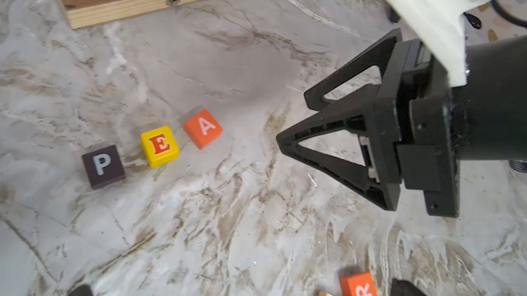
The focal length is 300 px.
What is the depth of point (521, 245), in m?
0.41
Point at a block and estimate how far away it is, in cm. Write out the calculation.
Location: (203, 128)
Endpoints: (193, 116), (213, 142)
Span in the image = √((213 - 193)² + (142 - 116)²) = 33 px
Physical span ≈ 3.2 cm
Depth = focal length · physical span / span in the image = 300 · 3.2 / 33 = 29.1 cm
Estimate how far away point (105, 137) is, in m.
0.29
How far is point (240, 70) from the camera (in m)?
0.37
